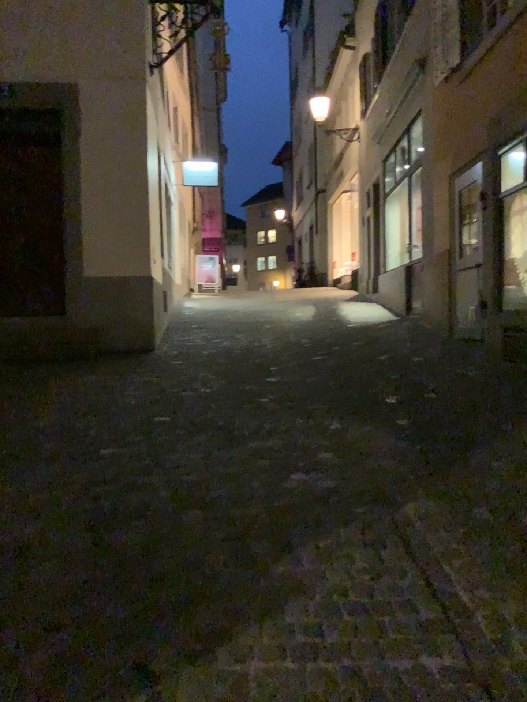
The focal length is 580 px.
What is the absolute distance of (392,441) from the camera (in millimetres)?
3803

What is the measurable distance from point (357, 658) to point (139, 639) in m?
0.70

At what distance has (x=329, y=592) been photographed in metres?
2.15

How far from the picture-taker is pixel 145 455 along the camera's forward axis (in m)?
3.47

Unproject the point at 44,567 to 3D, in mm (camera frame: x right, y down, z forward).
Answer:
(-854, 878, 2266)

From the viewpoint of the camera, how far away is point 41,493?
2.92 metres

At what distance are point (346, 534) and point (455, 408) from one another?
217 centimetres

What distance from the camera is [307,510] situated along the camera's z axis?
9.26ft

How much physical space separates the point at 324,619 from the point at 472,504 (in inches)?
47.8

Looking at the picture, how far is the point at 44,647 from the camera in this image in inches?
71.9

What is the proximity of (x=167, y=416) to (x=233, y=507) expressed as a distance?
1.49 meters

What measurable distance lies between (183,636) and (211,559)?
0.48 m

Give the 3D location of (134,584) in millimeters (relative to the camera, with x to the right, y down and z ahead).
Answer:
(-482, 908, 2182)

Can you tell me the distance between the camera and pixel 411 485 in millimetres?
3117

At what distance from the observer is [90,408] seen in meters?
4.35

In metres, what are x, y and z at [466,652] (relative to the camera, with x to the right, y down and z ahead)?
(0.65, 0.99, 1.84)

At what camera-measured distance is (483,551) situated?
96.0 inches
